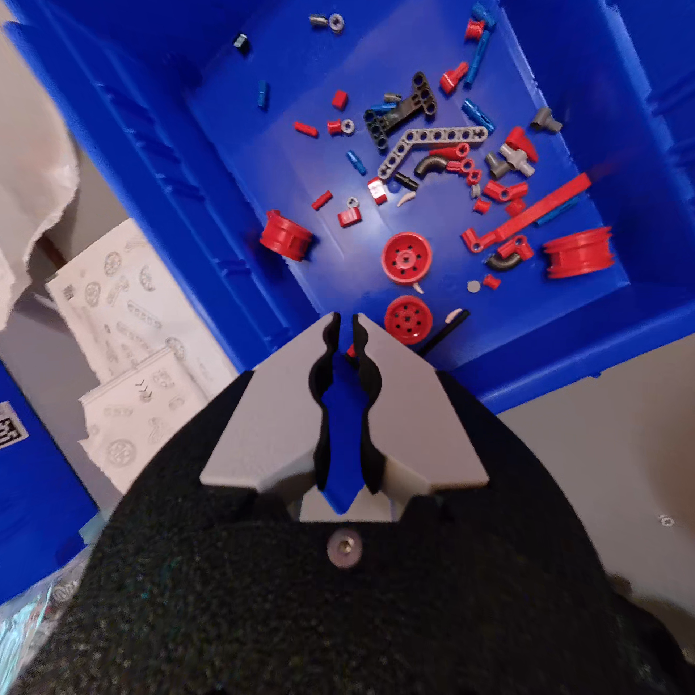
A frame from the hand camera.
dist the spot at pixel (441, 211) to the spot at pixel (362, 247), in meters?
0.06 m
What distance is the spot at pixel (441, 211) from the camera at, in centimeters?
19 cm
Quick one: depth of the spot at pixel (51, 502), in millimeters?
290 mm
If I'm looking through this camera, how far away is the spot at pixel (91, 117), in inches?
5 in
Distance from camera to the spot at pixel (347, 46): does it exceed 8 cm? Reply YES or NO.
YES
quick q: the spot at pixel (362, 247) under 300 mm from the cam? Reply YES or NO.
YES
